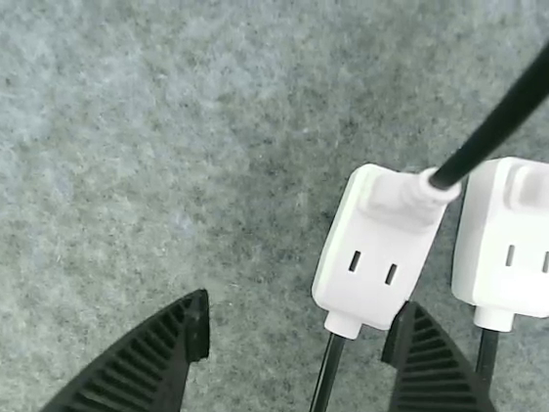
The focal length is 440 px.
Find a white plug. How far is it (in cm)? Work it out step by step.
Position in the image: (500, 274)
Endpoints: (500, 159), (500, 331)
Apparent size = 331 − 159 = 172 px
Physical size ≈ 5.8 cm
Depth = focal length × physical size / apparent size = 440 × 5.8 / 172 = 14.8 cm
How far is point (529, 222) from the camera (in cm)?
14.0
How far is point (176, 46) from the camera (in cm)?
15.8
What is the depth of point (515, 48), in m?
0.158
